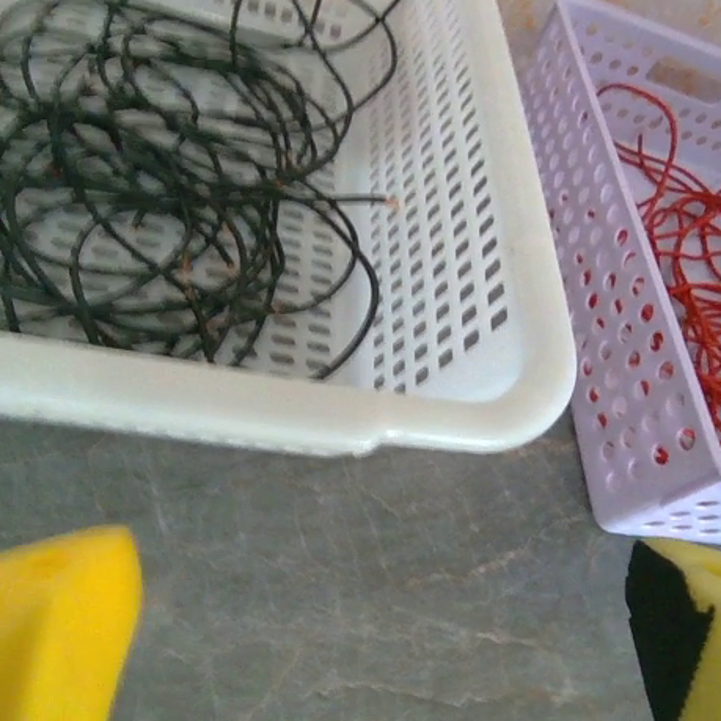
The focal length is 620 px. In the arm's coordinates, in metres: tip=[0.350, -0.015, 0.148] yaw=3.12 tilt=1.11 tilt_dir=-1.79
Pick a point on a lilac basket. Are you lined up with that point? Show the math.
Lilac basket: pixel (616, 440)
Spot straight below the gripper: (230, 686)
Offset right in the image ≈ 0.148 m
Offset up in the image ≈ 0.096 m
Image right, in the arm's axes = (cos(yaw), sin(yaw)) = (cos(3.12), sin(3.12)) = (-1.000, 0.022)
Image up, in the arm's axes = (-sin(yaw), cos(yaw)) = (-0.022, -1.000)
Move = offset right · image right + offset up · image up = 0.148 · (-1.000, 0.022) + 0.096 · (-0.022, -1.000) = (-0.150, -0.093) m
New position = tip + move = (0.350, -0.015) + (-0.150, -0.093) = (0.200, -0.108) m
Length of the move = √((-0.150)² + (-0.093)²) = 0.176 m
Lined up (within 0.02 m)? 0.176 ≥ 0.02, so no
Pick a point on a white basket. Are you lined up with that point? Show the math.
White basket: pixel (475, 426)
Spot straight below the gripper: (230, 686)
Offset right in the image ≈ 0.038 m
Offset up in the image ≈ 0.048 m
Image right, in the arm's axes = (cos(yaw), sin(yaw)) = (cos(3.12), sin(3.12)) = (-1.000, 0.022)
Image up, in the arm's axes = (-sin(yaw), cos(yaw)) = (-0.022, -1.000)
Move = offset right · image right + offset up · image up = 0.038 · (-1.000, 0.022) + 0.048 · (-0.022, -1.000) = (-0.039, -0.047) m
New position = tip + move = (0.350, -0.015) + (-0.039, -0.047) = (0.311, -0.062) m
Length of the move = √((-0.039)² + (-0.047)²) = 0.061 m
Lined up (within 0.02 m)? 0.061 ≥ 0.02, so no
